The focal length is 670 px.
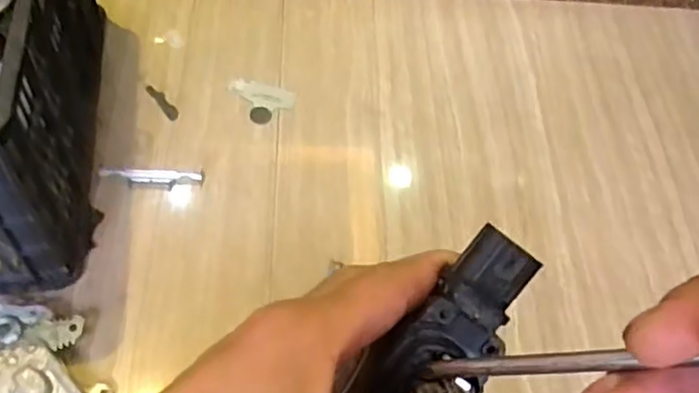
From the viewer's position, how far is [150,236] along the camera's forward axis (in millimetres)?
814

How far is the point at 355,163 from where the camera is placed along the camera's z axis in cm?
89.6

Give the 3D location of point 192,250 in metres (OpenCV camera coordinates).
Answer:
(-0.189, 0.065, 0.809)

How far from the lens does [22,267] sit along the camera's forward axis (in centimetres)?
73.1

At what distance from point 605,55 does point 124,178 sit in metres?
0.74

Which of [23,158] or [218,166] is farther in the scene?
[218,166]

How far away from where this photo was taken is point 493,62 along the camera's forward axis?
40.27 inches

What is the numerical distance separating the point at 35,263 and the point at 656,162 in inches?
32.23

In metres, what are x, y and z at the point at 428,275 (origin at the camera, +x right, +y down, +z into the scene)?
(0.026, 0.026, 0.224)

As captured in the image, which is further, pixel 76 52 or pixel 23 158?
pixel 76 52

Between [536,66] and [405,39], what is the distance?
20.4 centimetres

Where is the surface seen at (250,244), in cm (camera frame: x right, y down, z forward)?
(-12.0, 5.9, 81.5)

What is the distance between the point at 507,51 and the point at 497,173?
239 mm

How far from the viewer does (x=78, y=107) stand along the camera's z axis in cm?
84.8

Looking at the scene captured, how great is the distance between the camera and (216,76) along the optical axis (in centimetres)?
96.2

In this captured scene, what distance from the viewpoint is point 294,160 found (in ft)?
2.93

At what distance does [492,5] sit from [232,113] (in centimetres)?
46.9

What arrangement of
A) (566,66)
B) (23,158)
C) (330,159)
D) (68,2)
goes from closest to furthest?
(23,158) < (68,2) < (330,159) < (566,66)

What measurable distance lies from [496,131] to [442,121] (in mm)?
77

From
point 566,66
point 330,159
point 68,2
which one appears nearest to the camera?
point 68,2

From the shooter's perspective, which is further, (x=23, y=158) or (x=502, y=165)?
(x=502, y=165)

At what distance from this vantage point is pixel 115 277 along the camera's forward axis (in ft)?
2.54

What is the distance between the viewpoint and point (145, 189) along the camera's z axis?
844 millimetres
